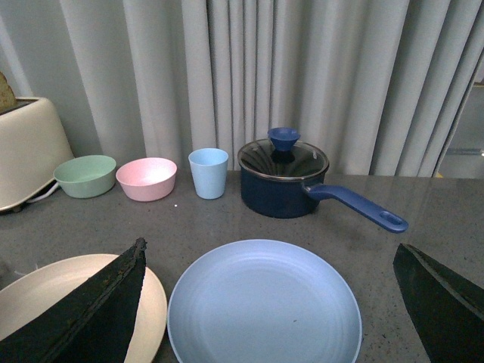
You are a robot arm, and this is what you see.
The fingertips would draw level with the beige plate at (32, 294) after a forward move of 6.9 inches.
To center on the beige plate at (32, 294), the arm must translate left.
Straight-line range from the fingertips to the light blue plate at (258, 300): 12.3 inches.
In the left-right direction, the long handle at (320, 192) is displaced from the claw by 4.5 inches to the right.
Depth-wise, along the approach, the long handle lies in front of the fingers by 13.0 inches.
